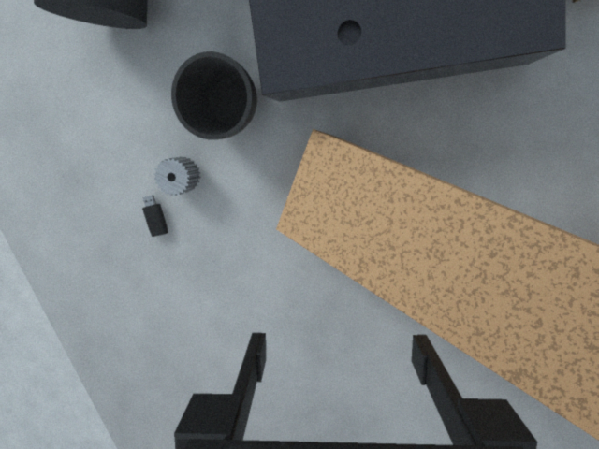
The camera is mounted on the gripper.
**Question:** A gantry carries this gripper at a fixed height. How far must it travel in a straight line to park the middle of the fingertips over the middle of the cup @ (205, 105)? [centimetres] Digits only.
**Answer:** 13.5

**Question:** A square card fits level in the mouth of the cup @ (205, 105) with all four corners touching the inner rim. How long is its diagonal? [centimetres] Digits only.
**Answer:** 4.3

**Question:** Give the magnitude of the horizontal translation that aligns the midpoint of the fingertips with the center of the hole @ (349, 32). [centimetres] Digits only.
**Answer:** 13.8

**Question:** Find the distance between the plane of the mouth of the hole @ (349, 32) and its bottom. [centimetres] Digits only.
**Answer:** 0.8

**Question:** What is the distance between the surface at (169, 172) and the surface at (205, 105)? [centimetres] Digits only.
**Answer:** 4.9

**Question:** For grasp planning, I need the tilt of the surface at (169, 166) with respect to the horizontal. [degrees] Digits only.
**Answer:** 0

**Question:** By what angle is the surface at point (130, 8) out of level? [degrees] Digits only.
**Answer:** 75

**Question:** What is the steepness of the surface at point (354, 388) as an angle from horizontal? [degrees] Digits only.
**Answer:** 0

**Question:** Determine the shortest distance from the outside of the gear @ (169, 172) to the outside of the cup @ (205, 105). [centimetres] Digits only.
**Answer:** 2.4

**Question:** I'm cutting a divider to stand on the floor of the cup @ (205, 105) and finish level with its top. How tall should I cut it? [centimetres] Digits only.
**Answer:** 3.2

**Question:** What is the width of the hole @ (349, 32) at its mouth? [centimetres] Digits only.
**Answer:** 1.2

